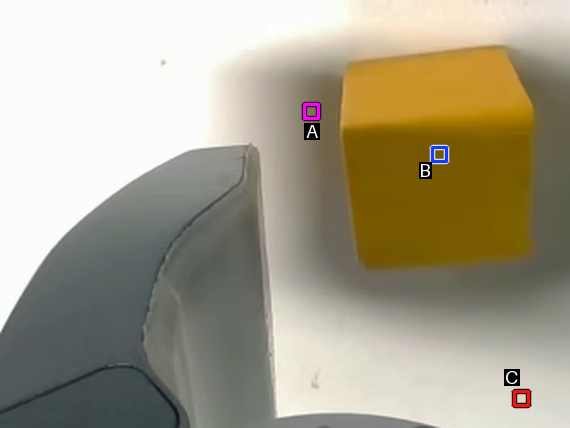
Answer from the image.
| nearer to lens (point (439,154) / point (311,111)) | point (439,154) |
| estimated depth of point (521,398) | 9.6 in |
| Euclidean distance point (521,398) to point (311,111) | 5.3 in |
